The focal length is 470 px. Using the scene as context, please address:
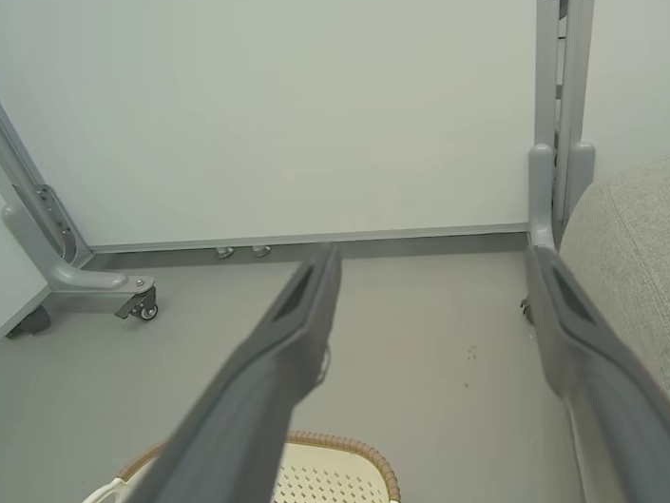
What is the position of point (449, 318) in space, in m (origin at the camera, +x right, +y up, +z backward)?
(0.197, -0.115, -0.793)

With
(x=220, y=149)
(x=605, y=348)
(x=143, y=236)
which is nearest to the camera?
(x=605, y=348)

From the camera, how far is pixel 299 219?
0.944 metres

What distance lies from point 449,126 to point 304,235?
36.8cm

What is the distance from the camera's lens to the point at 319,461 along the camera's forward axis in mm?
508

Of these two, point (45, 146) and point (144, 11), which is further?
point (45, 146)

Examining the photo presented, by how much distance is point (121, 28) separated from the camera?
793 mm

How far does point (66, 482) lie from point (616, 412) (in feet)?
2.759

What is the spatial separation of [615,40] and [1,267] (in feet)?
3.581

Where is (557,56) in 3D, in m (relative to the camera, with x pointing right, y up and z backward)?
(0.337, 0.297, -0.652)

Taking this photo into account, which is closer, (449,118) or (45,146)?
(449,118)

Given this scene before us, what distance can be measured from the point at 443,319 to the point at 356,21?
19.78 inches

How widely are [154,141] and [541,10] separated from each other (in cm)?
70.3

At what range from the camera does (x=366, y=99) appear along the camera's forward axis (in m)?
0.764

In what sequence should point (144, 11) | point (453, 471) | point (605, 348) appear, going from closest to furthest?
point (605, 348)
point (453, 471)
point (144, 11)

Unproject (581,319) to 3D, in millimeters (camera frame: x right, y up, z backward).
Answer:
(46, -13, -82)

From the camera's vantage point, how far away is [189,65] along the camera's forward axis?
804mm

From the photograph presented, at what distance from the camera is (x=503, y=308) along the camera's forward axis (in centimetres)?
77.8

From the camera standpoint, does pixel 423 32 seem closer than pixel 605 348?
No

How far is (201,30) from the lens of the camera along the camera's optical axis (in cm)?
76.4

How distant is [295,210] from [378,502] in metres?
0.571

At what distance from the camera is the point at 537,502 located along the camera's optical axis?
52.7 cm

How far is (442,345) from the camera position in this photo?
74.8 centimetres
